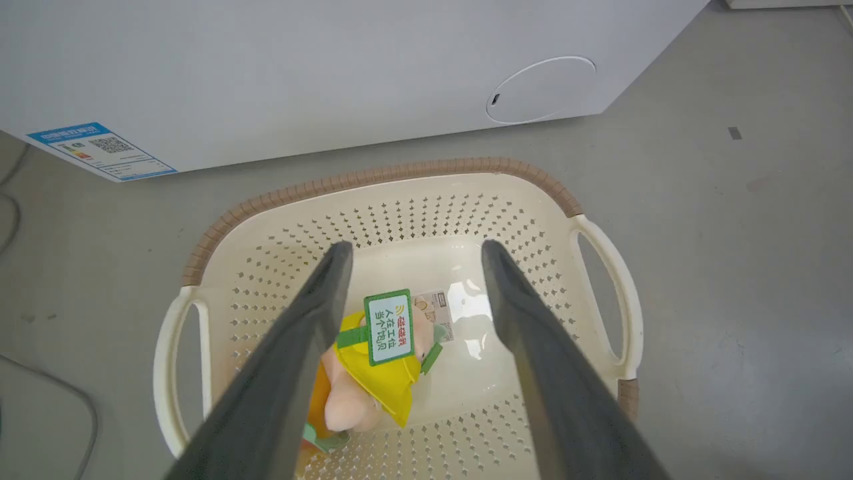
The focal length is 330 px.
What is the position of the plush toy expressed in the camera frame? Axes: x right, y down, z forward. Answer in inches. [-1.6, 4.8, 9.7]
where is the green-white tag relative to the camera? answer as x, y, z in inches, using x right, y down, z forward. [-1.1, 2.2, 9.6]
